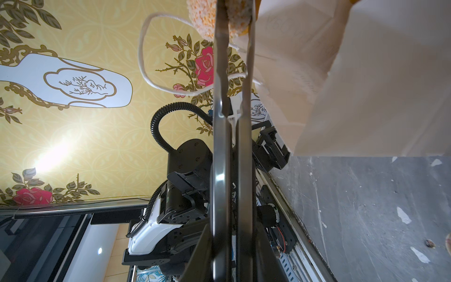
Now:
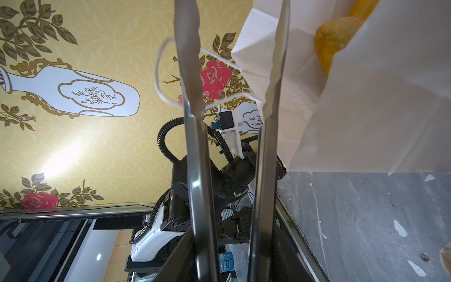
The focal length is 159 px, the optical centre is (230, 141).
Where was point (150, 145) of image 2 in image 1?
[145, 137]
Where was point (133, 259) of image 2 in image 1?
[130, 253]
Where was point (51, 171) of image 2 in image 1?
[43, 166]
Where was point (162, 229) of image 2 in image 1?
[159, 221]
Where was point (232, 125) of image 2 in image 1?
[231, 113]
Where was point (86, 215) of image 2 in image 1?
[83, 210]
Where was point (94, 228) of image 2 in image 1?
[92, 222]
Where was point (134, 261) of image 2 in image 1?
[132, 254]
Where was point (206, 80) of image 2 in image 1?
[201, 68]
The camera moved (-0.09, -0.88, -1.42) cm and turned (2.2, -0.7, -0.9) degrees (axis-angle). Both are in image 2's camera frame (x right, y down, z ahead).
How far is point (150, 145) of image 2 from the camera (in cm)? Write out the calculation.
In image 1: (145, 137)
Lens distortion: small
Without the rotation = (145, 137) rotated by (-2.2, 0.7, 0.9) degrees = (148, 142)
Parallax in y = 142 − 145 = -3 px, too small to triangulate
Estimated depth ≈ 58.8 cm
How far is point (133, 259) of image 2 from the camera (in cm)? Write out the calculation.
In image 1: (130, 253)
Lens distortion: small, but non-square pixels can throw off triangulation
Estimated depth ≈ 38.8 cm
